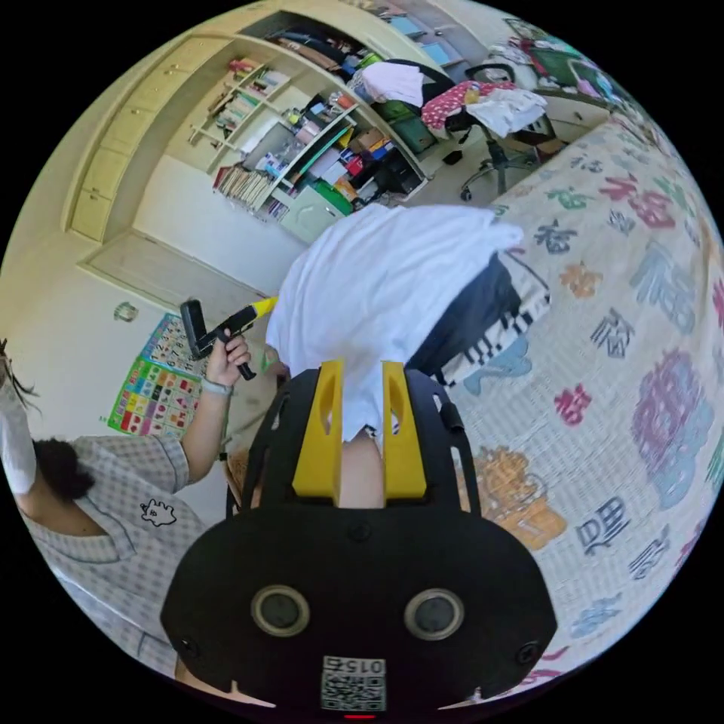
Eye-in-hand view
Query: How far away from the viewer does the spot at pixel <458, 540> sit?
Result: approx. 4.1 cm
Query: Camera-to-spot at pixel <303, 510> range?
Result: approx. 4.9 cm
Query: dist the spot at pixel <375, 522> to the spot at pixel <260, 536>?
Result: approx. 3.1 cm
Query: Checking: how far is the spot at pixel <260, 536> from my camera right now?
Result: approx. 4.1 cm
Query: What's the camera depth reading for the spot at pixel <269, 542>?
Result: approx. 4.1 cm
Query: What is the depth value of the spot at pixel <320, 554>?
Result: approx. 3.9 cm
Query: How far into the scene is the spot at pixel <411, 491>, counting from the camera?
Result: approx. 5.9 cm
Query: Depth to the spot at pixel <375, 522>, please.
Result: approx. 4.7 cm
